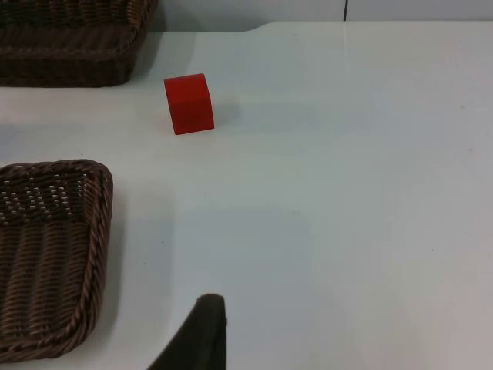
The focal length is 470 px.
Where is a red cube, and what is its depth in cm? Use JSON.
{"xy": [187, 92], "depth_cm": 53.6}
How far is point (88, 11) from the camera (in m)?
0.701
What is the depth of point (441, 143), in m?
0.537
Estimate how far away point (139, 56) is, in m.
0.678
